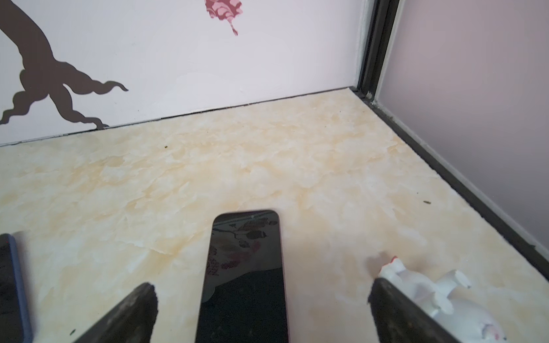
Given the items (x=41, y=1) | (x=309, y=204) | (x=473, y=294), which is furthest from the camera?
(x=41, y=1)

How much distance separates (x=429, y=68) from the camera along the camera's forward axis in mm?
341

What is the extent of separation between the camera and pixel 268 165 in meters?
0.304

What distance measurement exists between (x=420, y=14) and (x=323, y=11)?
15.5cm

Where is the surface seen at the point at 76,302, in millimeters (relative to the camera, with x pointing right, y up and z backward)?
(-178, -110, -191)

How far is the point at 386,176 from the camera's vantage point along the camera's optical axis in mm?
280

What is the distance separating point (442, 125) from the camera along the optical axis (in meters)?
0.333

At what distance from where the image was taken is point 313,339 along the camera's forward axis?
17.0 cm

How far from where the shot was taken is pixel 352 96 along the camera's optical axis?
42.3 centimetres

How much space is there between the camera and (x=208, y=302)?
182 millimetres

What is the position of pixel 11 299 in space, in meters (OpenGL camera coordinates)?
(-0.234, -0.107, -0.185)

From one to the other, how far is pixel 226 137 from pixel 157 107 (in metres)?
0.191

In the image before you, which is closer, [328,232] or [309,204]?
[328,232]

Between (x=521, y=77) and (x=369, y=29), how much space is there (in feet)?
0.839

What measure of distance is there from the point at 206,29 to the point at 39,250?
0.378 m

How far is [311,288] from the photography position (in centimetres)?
19.5

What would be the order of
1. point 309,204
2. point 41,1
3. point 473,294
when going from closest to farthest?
1. point 473,294
2. point 309,204
3. point 41,1

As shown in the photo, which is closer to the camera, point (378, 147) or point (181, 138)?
point (378, 147)

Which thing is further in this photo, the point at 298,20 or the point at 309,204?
the point at 298,20

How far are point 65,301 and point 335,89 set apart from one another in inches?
20.42

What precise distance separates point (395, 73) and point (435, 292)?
1.211 feet

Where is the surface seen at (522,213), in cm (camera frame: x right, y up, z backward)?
(26.6, -4.3, -25.5)

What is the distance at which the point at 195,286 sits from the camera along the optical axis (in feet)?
0.651
